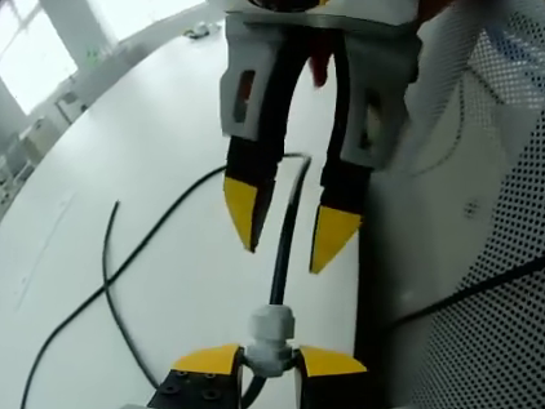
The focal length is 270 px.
How much extra depth does the surface at (53, 318) have over the surface at (377, 130) (cm)? 17.9
Please tell me the depth of the surface at (222, 243) as seen from the camera. I need it in cm. 28.9
the surface at (407, 359) or the surface at (169, 192) nearer to camera surface at (407, 359)
